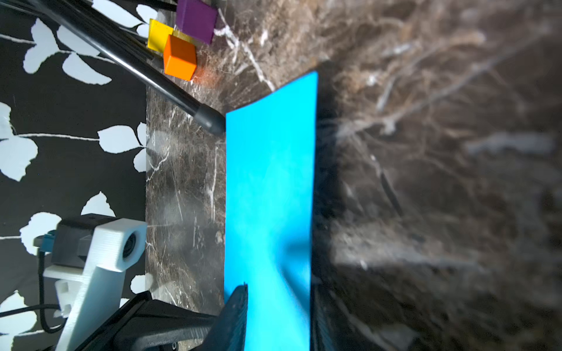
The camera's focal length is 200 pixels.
Operator: Determine the axial distance between the fingertips and the blue paper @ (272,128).
[A] 2.5 cm [B] 4.9 cm
Robot: B
Operator: Work out how far left or right the blue paper is from the claw.
Robot: left 0.4 cm
Operator: Robot, how far up or down in your own frame do you need to shift to line up with the blue paper?
[A] up 6.2 cm [B] down 6.2 cm
Robot: A
Operator: How far must the fingertips go to be at the marble @ (438,237)?
[A] 6.9 cm [B] 4.8 cm [C] 9.8 cm [D] 3.4 cm
Robot: A
